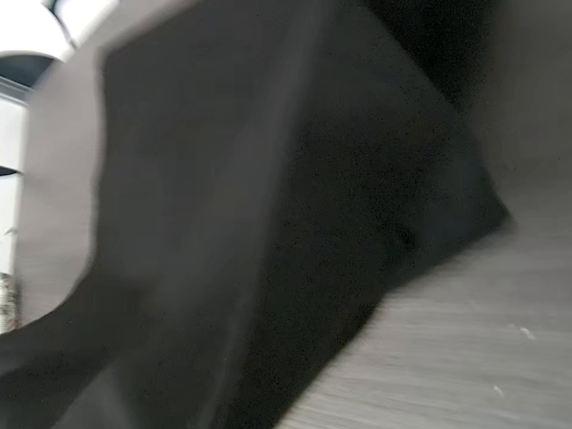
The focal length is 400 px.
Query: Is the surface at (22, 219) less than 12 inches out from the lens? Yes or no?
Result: No
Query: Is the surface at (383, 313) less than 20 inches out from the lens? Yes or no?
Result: Yes
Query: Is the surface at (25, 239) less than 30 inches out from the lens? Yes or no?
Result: Yes
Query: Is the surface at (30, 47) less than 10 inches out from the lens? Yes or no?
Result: No
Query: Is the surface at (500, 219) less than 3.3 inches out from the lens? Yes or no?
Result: No
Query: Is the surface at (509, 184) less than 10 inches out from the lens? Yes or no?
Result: Yes
